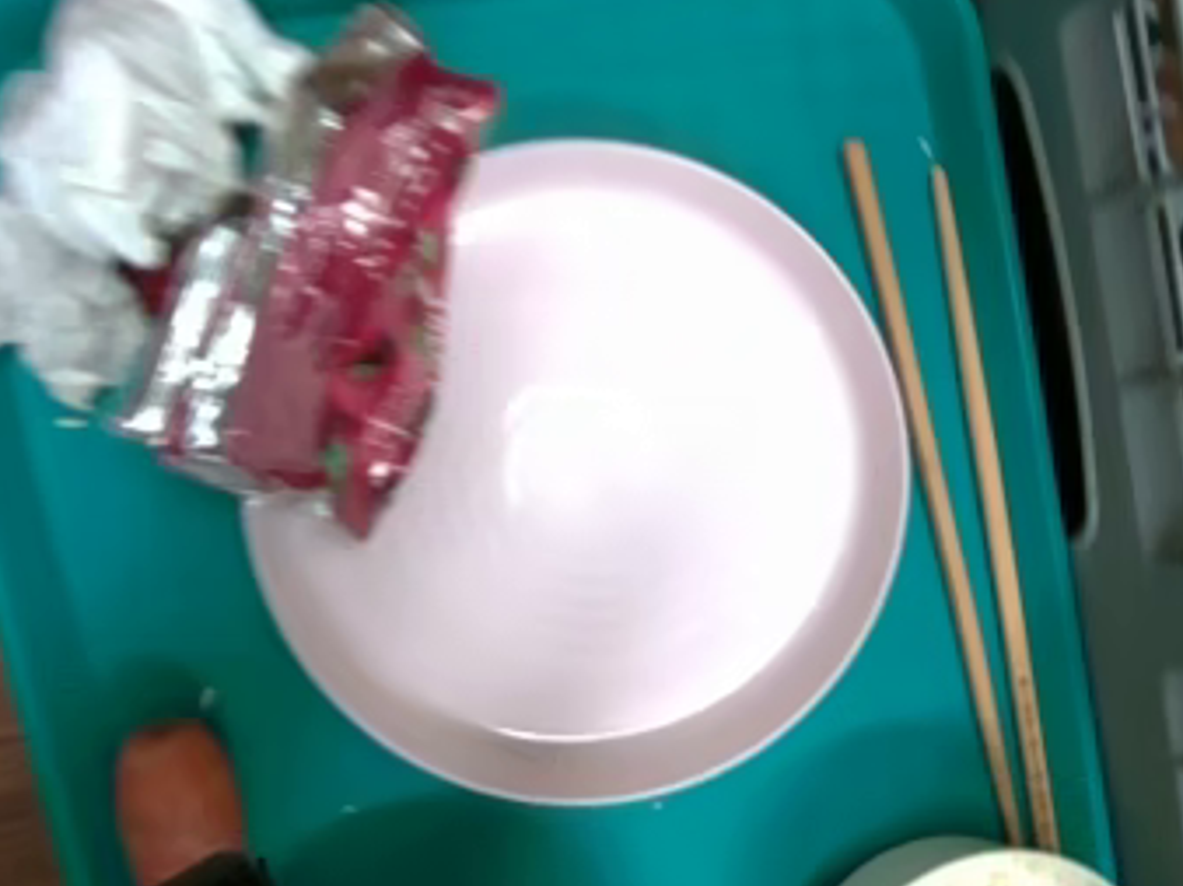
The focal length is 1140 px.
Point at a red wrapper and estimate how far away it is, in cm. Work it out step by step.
Position in the image: (323, 299)
Edges: (235, 493), (406, 26)
Apparent size = √((406 − 235)² + (493 − 26)²) = 497 px
True size ≈ 12.5 cm
Distance = focal length × true size / apparent size = 1140 × 12.5 / 497 = 28.7 cm
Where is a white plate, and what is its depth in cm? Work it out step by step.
Position in the image: (589, 474)
Edges: (425, 765), (792, 222)
Apparent size = √((792 − 425)² + (765 − 222)²) = 655 px
True size ≈ 18.7 cm
Distance = focal length × true size / apparent size = 1140 × 18.7 / 655 = 32.5 cm
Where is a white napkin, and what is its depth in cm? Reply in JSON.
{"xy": [99, 159], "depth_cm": 25.2}
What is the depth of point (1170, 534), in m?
0.328
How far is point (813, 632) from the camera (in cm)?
35.5
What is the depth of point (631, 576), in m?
0.341
